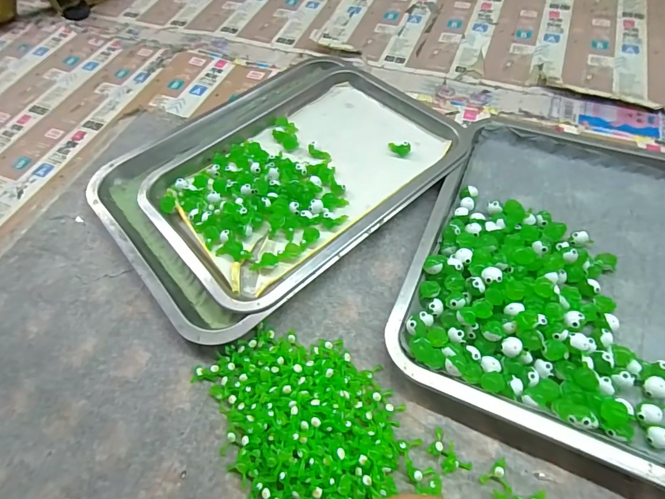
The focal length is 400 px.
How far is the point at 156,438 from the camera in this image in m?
0.291

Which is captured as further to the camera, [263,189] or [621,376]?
[263,189]

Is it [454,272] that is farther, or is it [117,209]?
[117,209]

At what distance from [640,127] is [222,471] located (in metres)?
0.542

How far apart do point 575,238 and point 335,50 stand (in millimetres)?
392

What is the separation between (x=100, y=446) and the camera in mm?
289

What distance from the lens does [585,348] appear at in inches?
11.61

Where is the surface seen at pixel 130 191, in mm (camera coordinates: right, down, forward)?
(-224, -64, 431)

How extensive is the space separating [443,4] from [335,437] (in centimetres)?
63.3

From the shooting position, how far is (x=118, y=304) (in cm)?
35.2

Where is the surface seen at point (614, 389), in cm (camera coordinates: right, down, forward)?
(20.0, 10.0, 28.8)

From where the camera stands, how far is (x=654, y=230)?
375 mm

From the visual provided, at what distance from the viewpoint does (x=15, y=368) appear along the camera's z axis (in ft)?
1.062

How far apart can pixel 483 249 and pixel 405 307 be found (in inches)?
3.38

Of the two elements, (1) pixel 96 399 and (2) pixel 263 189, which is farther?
(2) pixel 263 189

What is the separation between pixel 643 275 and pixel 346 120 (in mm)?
331

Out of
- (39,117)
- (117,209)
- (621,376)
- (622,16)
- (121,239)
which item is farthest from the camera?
(622,16)

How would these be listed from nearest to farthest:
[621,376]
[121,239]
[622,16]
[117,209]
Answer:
[621,376] → [121,239] → [117,209] → [622,16]

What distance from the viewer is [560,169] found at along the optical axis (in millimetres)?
421

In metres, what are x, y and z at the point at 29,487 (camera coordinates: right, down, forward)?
(-0.217, 0.170, 0.276)

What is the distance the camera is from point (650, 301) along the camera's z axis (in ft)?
1.102

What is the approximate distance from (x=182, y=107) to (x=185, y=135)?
3.04 inches

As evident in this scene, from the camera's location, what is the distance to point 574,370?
0.293 metres
